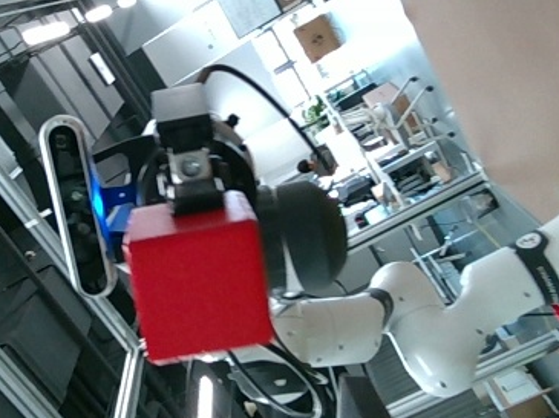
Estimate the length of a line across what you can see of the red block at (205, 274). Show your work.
Real size ≈ 5.3 cm
Edges: (134, 289), (263, 263)
Size in pixels = sqrt((263 - 134)^2 + (289 - 263)^2) = 132 px
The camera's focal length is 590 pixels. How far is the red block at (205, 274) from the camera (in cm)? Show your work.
Depth = focal length * real size / size in pixels = 590 * 5.3 / 132 = 23.7 cm
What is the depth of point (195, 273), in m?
0.240
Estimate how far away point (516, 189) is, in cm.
132.1
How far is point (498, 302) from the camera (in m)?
0.943
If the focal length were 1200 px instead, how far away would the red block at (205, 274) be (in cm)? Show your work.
Depth = focal length * real size / size in pixels = 1200 * 5.3 / 132 = 48.2 cm
